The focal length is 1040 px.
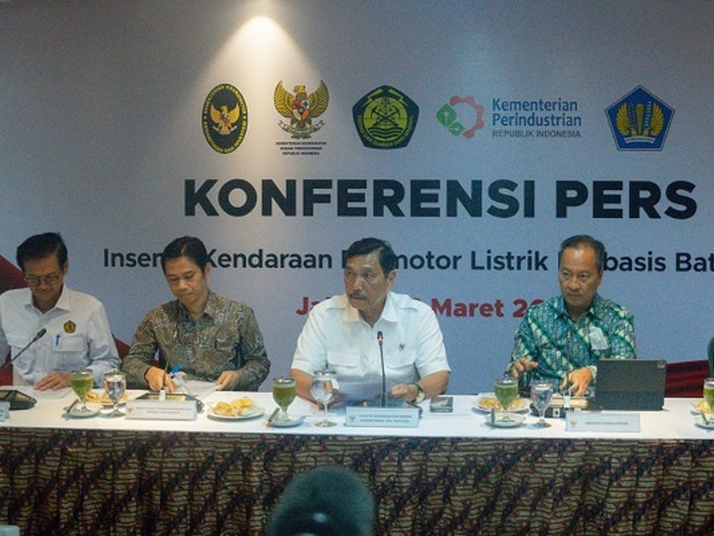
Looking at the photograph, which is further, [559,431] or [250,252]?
[250,252]

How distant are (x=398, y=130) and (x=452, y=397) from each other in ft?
7.01

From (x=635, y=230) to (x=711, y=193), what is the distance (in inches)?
17.2

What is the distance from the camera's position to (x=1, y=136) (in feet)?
19.3

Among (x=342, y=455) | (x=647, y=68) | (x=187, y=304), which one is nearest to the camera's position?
(x=342, y=455)

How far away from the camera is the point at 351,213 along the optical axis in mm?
5598

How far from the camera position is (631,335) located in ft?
13.4

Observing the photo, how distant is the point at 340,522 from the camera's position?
841mm

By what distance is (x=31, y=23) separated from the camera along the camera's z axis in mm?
5811

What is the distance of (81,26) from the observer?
5.76 metres

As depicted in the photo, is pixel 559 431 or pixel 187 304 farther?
pixel 187 304

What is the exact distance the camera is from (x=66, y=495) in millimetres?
3399

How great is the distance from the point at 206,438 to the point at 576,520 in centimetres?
120

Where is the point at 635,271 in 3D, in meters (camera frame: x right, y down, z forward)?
(1.48, 0.02, 5.45)

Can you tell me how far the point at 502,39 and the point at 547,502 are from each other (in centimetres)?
296

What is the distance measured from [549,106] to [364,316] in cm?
195

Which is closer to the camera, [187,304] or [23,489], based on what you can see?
[23,489]

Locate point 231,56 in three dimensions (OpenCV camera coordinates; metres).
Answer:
(-0.67, -1.13, 5.64)

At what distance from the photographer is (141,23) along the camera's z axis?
18.7ft

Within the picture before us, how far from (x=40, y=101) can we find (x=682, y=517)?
13.7 feet

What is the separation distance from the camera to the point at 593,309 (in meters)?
4.14

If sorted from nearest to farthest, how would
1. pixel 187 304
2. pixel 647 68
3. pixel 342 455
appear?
pixel 342 455, pixel 187 304, pixel 647 68

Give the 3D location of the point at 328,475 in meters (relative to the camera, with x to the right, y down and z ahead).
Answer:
(-0.02, 0.18, 0.88)
